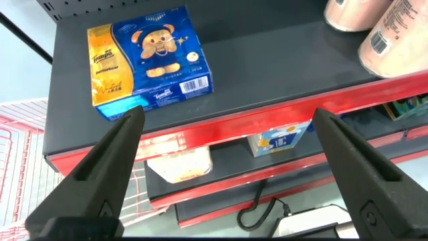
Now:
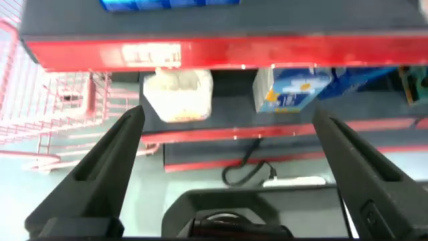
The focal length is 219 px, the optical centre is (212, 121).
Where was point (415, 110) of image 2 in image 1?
[401, 124]
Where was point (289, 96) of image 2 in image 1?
[279, 139]
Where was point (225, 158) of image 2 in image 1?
[236, 203]
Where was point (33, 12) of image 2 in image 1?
[53, 132]
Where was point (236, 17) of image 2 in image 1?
[213, 104]
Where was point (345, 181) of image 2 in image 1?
on the gripper
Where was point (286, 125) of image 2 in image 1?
[285, 163]
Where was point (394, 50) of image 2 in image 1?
[347, 100]
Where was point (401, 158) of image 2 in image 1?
[410, 166]
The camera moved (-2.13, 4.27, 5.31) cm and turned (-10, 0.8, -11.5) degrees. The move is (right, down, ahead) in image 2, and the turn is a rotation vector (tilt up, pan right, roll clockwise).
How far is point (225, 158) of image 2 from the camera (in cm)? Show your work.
Same point in image 1: (236, 203)
Lens distortion: small
With the camera's turn undone = (236, 203) rotated by (10, -0.8, 11.5) degrees = (220, 164)
Parallax in y = 164 - 158 = 6 px, too small to triangulate
Estimated depth ~ 104.2 cm
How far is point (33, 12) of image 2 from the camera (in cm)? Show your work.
Same point in image 1: (53, 132)
Lens distortion: small
With the camera's turn undone = (53, 132) rotated by (10, -0.8, 11.5) degrees = (50, 60)
Parallax in y = 60 - 12 = 48 px
Pixels from centre = 60 - 121 = -61 px
Depth = (focal length * move down - pixels from centre * move ahead) / parallax = (219 * 4.27 - (-61) * 5.31) / 48 = (935.13 - (-323.91)) / 48 = 1259.04 / 48 = 26.2 cm
